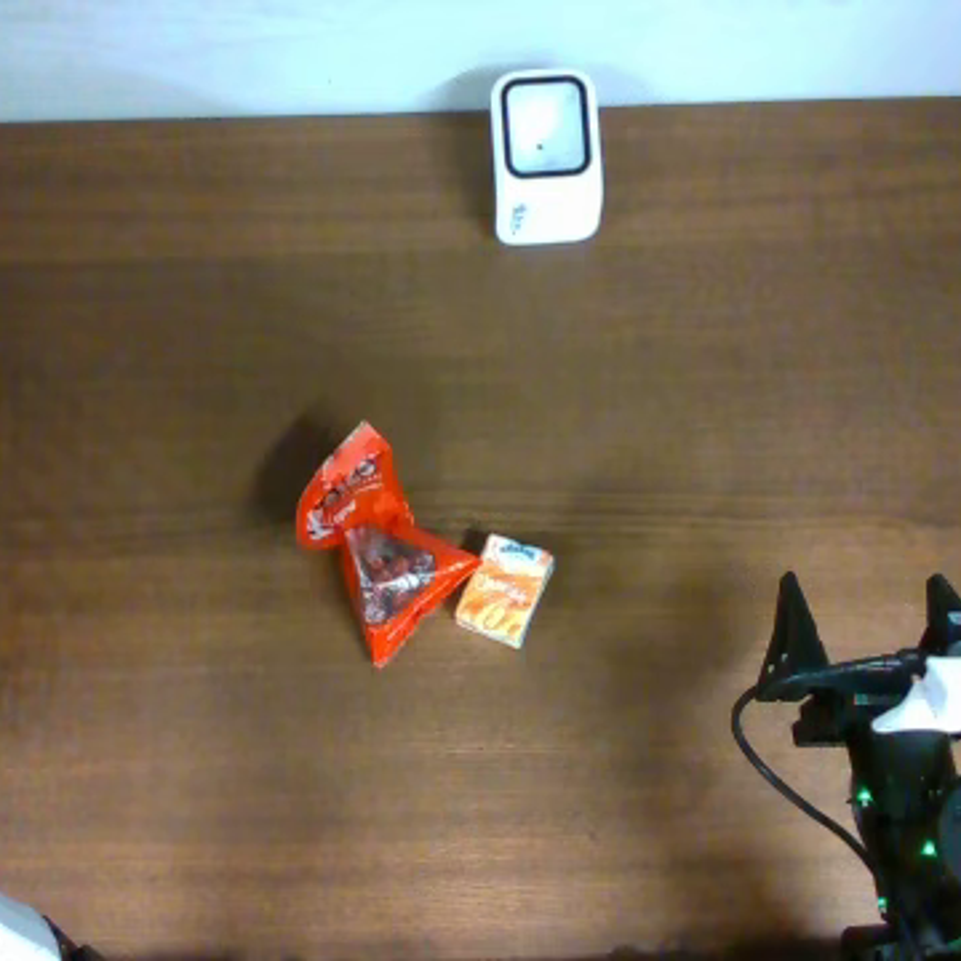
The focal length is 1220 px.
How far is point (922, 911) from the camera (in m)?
0.646
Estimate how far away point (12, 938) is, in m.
0.661
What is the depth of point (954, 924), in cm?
61.1
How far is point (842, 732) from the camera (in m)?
0.725
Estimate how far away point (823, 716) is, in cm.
70.4
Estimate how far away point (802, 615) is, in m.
0.729
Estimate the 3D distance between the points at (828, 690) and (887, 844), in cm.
8.9
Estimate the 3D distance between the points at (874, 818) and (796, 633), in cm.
11.1
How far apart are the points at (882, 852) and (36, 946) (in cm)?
47.2
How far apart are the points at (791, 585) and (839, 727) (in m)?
0.089
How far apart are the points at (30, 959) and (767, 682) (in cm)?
45.2
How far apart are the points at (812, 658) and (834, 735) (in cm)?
6.0
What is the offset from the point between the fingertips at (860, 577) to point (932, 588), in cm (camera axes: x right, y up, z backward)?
4.7, -0.7, -0.4
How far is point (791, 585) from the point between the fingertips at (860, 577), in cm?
5.4
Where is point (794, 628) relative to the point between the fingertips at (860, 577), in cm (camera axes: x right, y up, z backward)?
-5.6, -2.6, 4.7
